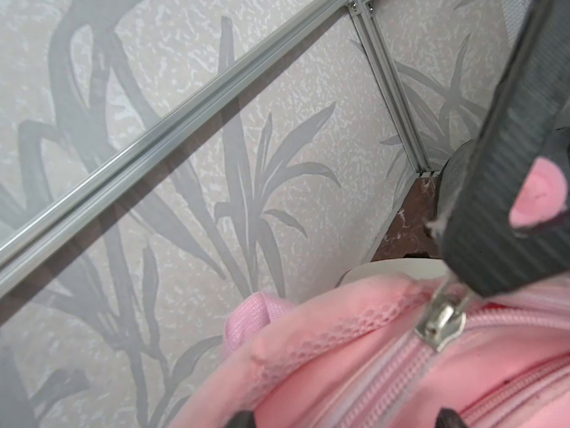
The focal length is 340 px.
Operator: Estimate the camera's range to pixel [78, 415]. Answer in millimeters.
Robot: 394 mm
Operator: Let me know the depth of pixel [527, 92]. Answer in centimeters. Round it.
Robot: 6 cm
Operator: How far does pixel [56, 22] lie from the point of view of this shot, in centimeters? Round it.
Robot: 40 cm
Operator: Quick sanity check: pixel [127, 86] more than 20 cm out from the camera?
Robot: yes
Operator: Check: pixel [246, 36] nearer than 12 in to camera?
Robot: no
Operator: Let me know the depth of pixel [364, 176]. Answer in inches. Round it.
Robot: 28 in
